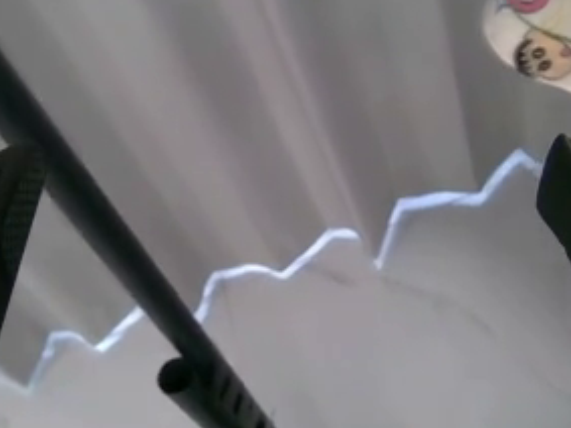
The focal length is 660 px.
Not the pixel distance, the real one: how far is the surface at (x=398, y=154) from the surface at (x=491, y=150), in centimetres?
18.5

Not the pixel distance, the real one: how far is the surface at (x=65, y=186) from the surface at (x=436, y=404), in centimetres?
93.3

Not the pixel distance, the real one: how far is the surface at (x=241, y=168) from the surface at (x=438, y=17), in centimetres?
41.5

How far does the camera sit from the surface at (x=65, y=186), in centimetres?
28.9

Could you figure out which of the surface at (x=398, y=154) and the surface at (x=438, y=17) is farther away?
surface at (x=398, y=154)

